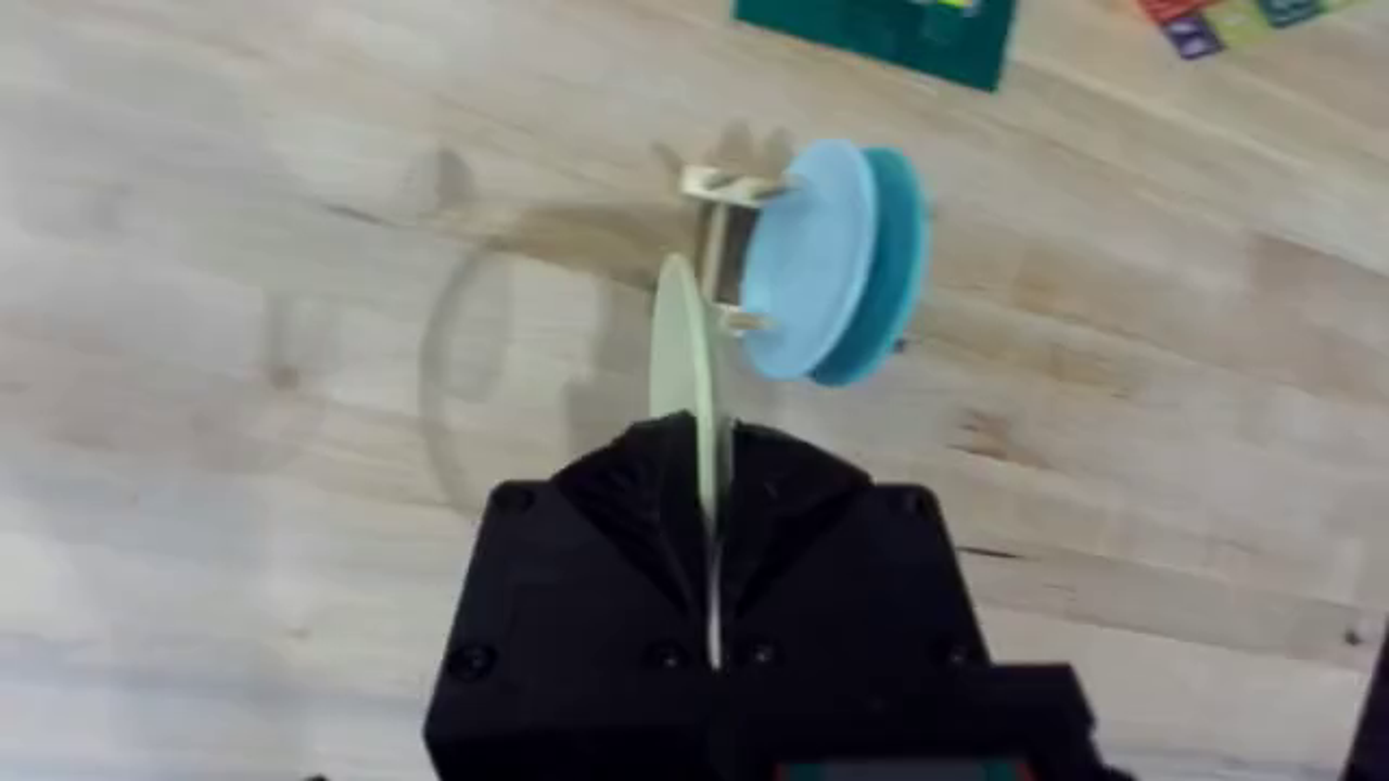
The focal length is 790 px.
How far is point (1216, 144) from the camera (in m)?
0.496
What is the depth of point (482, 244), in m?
0.402
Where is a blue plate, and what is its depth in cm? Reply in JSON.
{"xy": [880, 322], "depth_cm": 34.2}
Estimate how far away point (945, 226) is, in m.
0.459
